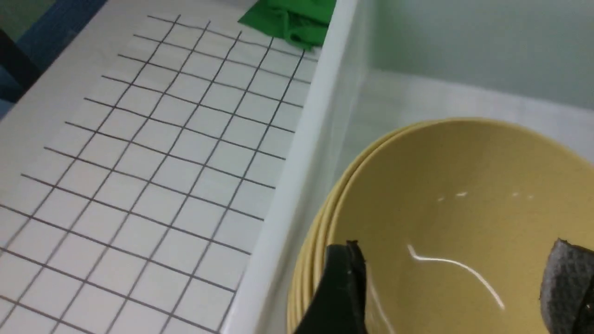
Figure out whether the top yellow bowl seen at (463,194) or the surface at (411,102) is nearer the camera. Answer in a sentence.
From the camera's viewpoint, the closer of the surface at (411,102) and the top yellow bowl seen at (463,194) is the top yellow bowl seen at (463,194).
Range to the surface at (483,158)? Answer in a sentence.
The depth of the surface at (483,158) is 28.8 cm.
The surface at (531,246) is how far from the camera? Answer in a sentence.
The surface at (531,246) appears at a camera distance of 29.5 cm.
